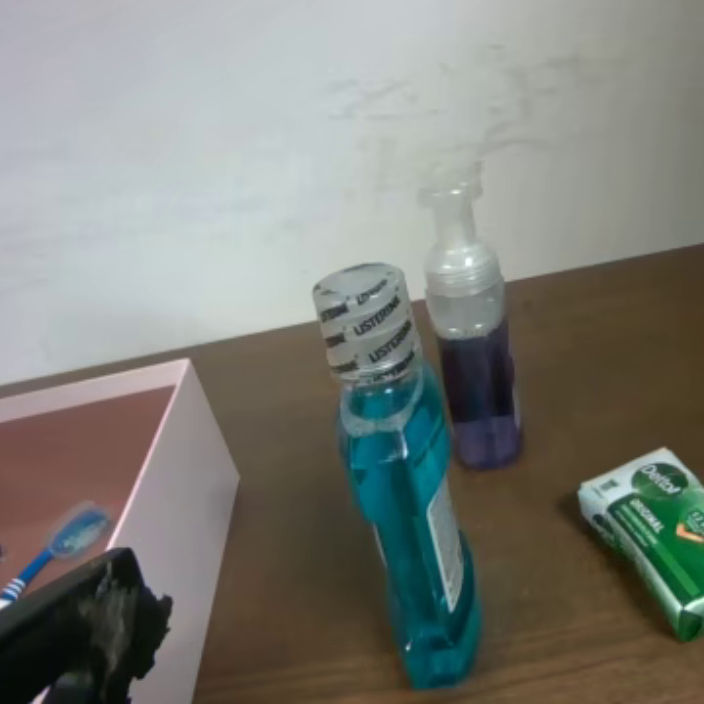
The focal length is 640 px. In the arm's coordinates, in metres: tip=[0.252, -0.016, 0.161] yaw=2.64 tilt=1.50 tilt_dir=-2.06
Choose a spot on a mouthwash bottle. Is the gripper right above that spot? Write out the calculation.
Mouthwash bottle: at (390, 421)
Spot straight below the gripper: below the picture
Offset right in the picture ~ -0.027 m
Offset up in the picture ~ 0.108 m
Picture right, in the arm's axes = (cos(yaw), sin(yaw)) = (cos(2.64), sin(2.64)) = (-0.877, 0.481)
Picture up, in the arm's axes = (-sin(yaw), cos(yaw)) = (-0.481, -0.877)
Move = offset right * picture right + offset up * picture up = -0.027 * (-0.877, 0.481) + 0.108 * (-0.481, -0.877) = (-0.028, -0.108) m
New position = tip + move = (0.252, -0.016) + (-0.028, -0.108) = (0.224, -0.124) m
Distance to move = sqrt((-0.028)**2 + (-0.108)**2) = 0.112 m
Lined up (within 0.02 m)? 0.112 >= 0.02, so no
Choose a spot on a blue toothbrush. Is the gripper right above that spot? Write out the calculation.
Blue toothbrush: at (77, 530)
Spot straight below the gripper: below the picture
Offset right in the picture ~ -0.263 m
Offset up in the picture ~ 0.220 m
Picture right, in the arm's axes = (cos(yaw), sin(yaw)) = (cos(2.64), sin(2.64)) = (-0.877, 0.481)
Picture up, in the arm's axes = (-sin(yaw), cos(yaw)) = (-0.481, -0.877)
Move = offset right * picture right + offset up * picture up = -0.263 * (-0.877, 0.481) + 0.220 * (-0.481, -0.877) = (0.125, -0.319) m
New position = tip + move = (0.252, -0.016) + (0.125, -0.319) = (0.377, -0.335) m
Distance to move = sqrt(0.125**2 + (-0.319)**2) = 0.343 m
Lined up (within 0.02 m)? 0.343 >= 0.02, so no
